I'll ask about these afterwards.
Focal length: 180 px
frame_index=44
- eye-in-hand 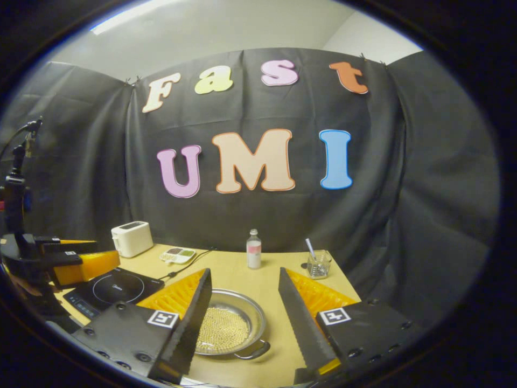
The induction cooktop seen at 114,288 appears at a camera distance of 31.7 cm.
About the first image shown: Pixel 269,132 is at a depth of 78.0 cm.
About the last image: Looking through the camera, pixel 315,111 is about 76.1 cm away.
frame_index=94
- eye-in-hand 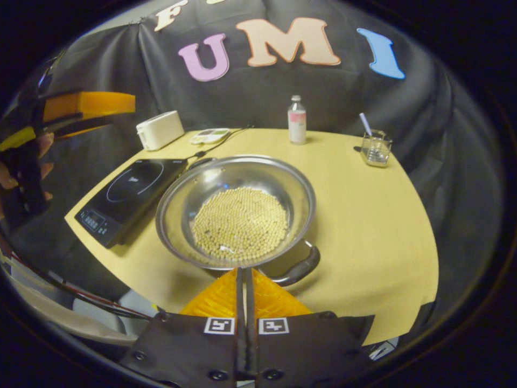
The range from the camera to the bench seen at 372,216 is 31.3 cm.
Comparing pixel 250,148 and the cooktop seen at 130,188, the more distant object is pixel 250,148.
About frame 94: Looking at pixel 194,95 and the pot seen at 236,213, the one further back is pixel 194,95.
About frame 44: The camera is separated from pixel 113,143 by 76.2 cm.
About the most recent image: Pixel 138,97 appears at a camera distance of 60.0 cm.
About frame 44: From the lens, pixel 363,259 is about 80.4 cm away.
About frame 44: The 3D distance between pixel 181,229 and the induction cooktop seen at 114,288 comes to 55.8 cm.
